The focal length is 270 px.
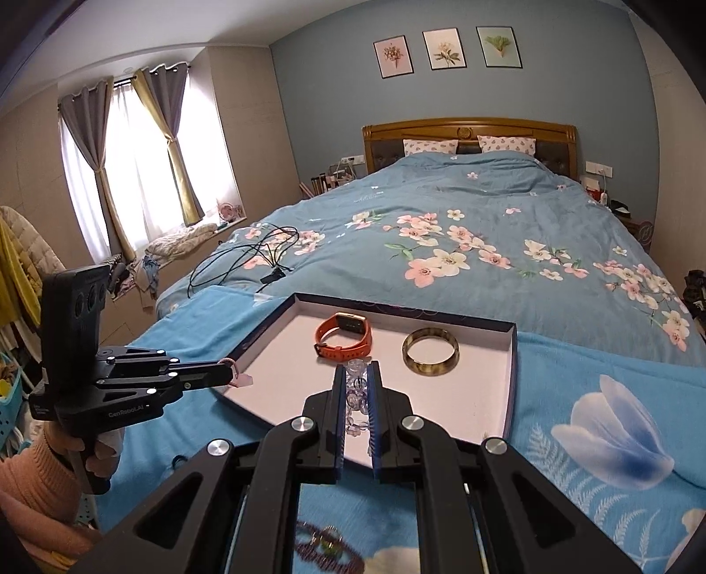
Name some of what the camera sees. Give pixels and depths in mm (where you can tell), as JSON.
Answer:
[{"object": "amber bangle", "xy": [430, 352]}, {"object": "pink tag", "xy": [243, 379]}, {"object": "orange smartwatch", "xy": [344, 338], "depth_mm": 333}, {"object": "purple bead bracelet", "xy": [327, 545]}, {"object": "clear crystal bead bracelet", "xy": [355, 389]}, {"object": "shallow box lid", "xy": [512, 375], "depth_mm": 211}]

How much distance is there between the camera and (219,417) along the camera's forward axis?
257 mm

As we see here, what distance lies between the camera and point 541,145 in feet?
4.370

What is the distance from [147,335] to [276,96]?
2.944 meters

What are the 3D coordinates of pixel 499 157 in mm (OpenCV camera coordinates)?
(960, -976, 1409)

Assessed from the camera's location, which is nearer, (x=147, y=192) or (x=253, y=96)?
(x=147, y=192)

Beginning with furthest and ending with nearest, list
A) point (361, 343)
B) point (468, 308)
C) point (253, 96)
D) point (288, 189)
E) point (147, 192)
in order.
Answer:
point (288, 189)
point (253, 96)
point (147, 192)
point (468, 308)
point (361, 343)

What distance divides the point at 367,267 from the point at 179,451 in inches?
19.13

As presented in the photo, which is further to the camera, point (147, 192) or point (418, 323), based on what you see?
point (147, 192)

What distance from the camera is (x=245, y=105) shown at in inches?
76.91

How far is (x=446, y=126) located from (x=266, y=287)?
76.39 inches

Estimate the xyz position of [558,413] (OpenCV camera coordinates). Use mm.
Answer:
(189, 99, 183)

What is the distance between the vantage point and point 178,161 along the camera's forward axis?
1847 mm

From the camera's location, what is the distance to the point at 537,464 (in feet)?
0.513

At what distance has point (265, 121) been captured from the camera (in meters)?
2.211

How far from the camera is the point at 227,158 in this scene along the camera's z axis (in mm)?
2022

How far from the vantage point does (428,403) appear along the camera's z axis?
0.235m

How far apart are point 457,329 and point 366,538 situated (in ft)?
0.759
